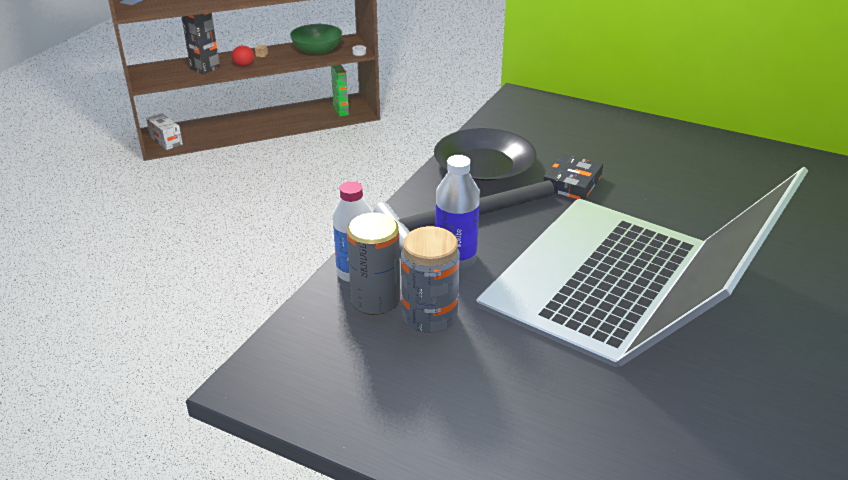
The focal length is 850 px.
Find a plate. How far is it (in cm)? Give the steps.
Pixel: (487, 152)
Edges: (434, 154), (535, 154)
Apparent size = 535 − 434 = 101 px
Actual size ≈ 16.9 cm
Distance = focal length × actual size ÷ apparent size = 850 × 16.9 ÷ 101 = 142.2 cm
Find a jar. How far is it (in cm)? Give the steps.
Pixel: (430, 279)
Edges: (430, 227), (430, 332)
Apparent size = 332 − 227 = 105 px
Actual size ≈ 13.4 cm
Distance = focal length × actual size ÷ apparent size = 850 × 13.4 ÷ 105 = 108.5 cm
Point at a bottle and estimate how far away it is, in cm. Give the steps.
Pixel: (459, 208)
Edges: (436, 211), (478, 212)
Apparent size = √((478 − 436)² + (212 − 211)²) = 42 px
Actual size ≈ 5.7 cm
Distance = focal length × actual size ÷ apparent size = 850 × 5.7 ÷ 42 = 115.4 cm
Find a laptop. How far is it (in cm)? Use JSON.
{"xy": [627, 276], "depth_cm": 115.7}
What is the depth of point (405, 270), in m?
1.04
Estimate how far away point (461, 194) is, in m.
1.12
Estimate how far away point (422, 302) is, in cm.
104.6
